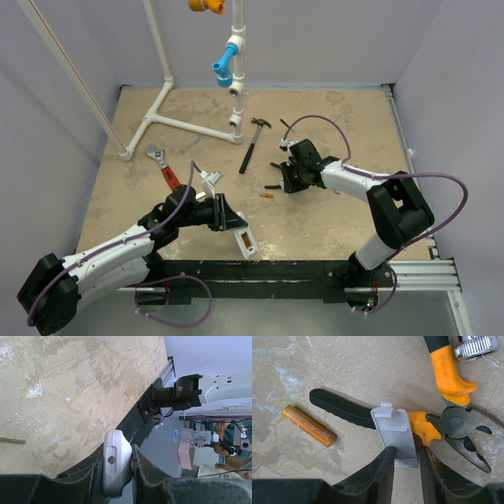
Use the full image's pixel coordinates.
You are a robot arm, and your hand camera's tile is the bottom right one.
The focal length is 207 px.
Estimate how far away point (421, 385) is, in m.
0.138
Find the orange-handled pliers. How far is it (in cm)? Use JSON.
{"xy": [461, 422], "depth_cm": 12.8}
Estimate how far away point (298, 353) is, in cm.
14.5
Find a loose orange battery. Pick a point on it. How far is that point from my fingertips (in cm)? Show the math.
Where the fingertips would meet: at (406, 450), depth ≈ 14.8 cm
Loose orange battery: at (310, 426), depth ≈ 15.3 cm
Ahead = object depth - fingertip depth = 15.3 - 14.8 = 0.5 cm
Right of the fingertips ≈ -7.2 cm
Down from the fingertips ≈ -1.7 cm
Total distance = √(ahead² + right² + down²) = √(0.5² + (-7.2)² + (-1.7)²) = 7.4 cm
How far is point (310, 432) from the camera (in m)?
0.153
